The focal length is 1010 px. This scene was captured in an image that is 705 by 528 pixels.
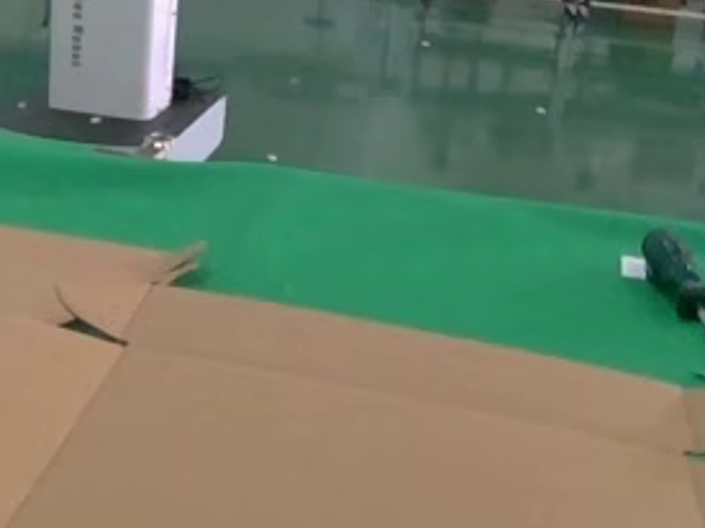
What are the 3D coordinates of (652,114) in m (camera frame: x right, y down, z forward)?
(1.238, -0.627, 4.208)

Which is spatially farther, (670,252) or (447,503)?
(670,252)

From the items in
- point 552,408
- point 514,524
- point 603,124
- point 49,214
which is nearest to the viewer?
point 514,524

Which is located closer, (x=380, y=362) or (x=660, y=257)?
(x=380, y=362)

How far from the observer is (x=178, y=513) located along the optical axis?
371 millimetres

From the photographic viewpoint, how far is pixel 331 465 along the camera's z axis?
16.43 inches

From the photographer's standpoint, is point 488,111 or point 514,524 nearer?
point 514,524

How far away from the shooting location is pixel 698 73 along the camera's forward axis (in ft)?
16.197

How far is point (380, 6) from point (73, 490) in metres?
5.443

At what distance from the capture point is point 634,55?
515.2 centimetres

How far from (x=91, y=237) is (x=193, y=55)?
12.377 feet

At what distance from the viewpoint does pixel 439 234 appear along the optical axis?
0.750 m

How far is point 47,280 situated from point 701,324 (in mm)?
404

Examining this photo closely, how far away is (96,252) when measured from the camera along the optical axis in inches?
25.22

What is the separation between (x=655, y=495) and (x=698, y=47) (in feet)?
17.732

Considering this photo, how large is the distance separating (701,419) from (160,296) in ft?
0.926

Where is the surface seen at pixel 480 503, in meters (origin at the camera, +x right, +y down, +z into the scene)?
(0.049, 0.092, 0.408)

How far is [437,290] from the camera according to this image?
66.4 centimetres

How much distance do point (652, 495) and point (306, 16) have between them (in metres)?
4.923

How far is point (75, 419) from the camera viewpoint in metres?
0.413

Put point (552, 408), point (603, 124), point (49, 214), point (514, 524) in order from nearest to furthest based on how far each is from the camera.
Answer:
point (514, 524) → point (552, 408) → point (49, 214) → point (603, 124)

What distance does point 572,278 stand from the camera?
27.78 inches

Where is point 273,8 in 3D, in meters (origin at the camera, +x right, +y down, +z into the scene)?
(-0.426, -1.367, 5.265)
